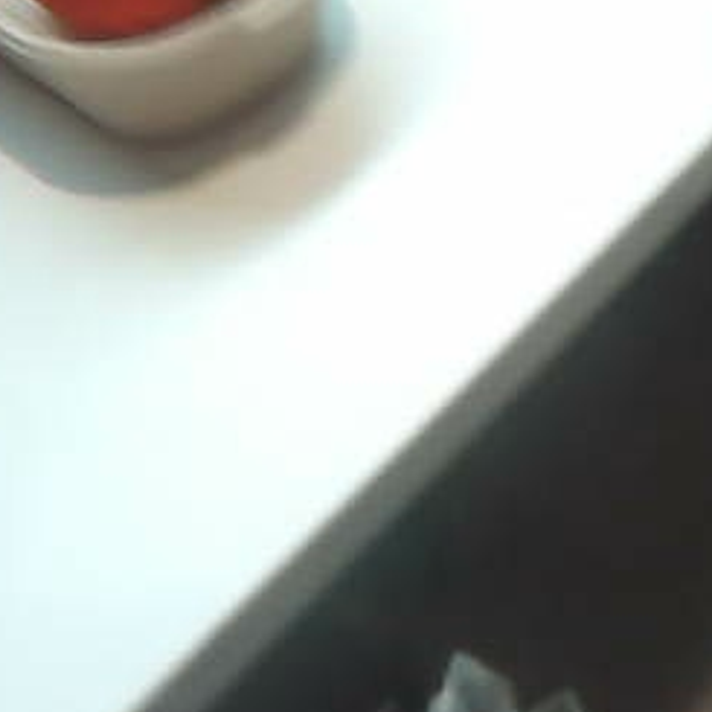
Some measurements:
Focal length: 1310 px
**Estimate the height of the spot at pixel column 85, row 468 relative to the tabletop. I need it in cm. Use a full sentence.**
Measured up from the tabletop, the spot at pixel column 85, row 468 is at 0.0 centimetres.

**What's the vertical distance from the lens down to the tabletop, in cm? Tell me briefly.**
The lens's height over the tabletop is 28.0 centimetres.

